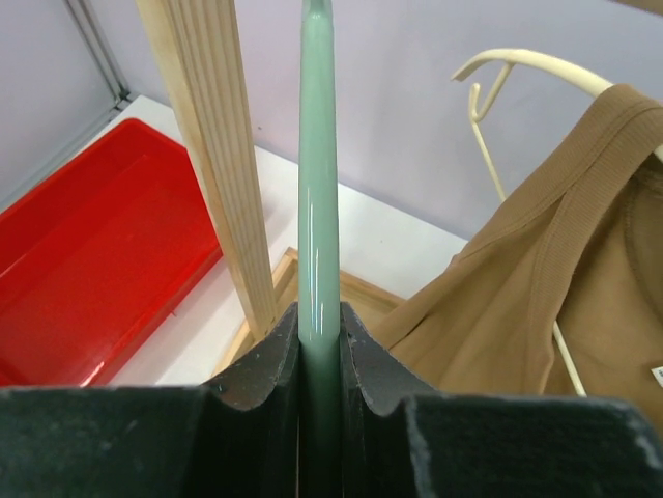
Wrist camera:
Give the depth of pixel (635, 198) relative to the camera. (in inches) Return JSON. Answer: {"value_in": 7.7}
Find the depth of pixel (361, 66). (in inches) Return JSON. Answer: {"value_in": 21.6}
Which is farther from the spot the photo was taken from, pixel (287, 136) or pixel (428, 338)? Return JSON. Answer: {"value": "pixel (287, 136)"}
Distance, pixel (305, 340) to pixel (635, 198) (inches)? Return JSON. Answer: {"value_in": 7.4}
